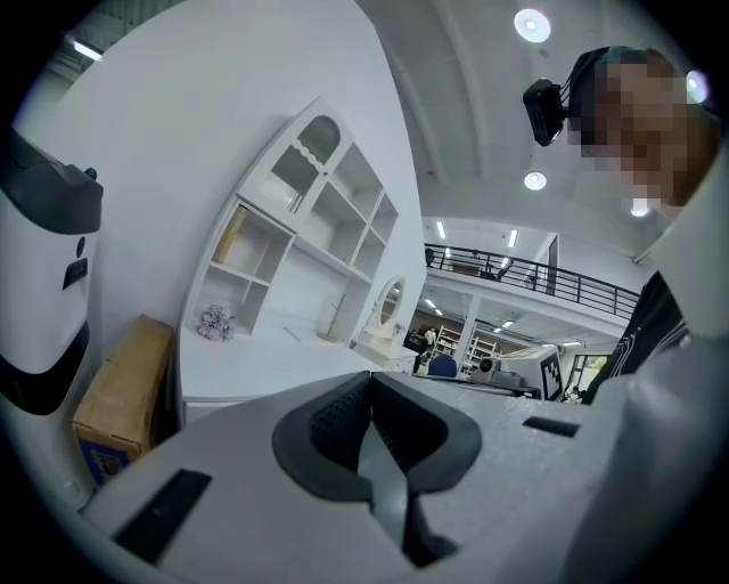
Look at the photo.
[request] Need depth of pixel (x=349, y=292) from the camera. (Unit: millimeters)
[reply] Estimated at 1317 millimeters.
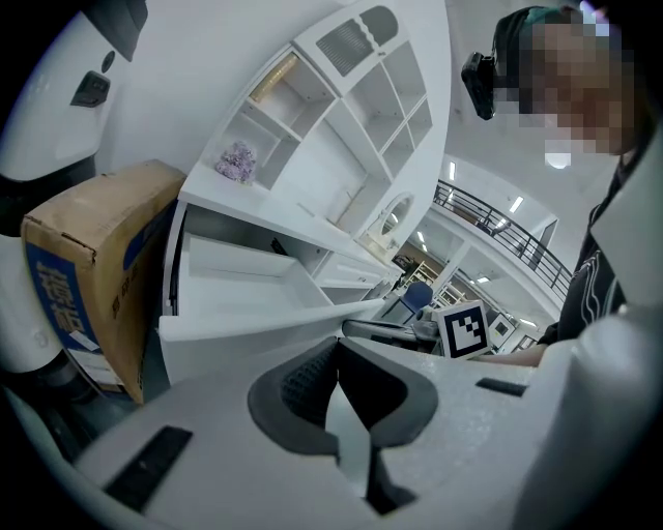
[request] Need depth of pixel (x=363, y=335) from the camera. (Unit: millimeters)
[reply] Estimated at 204 millimeters.
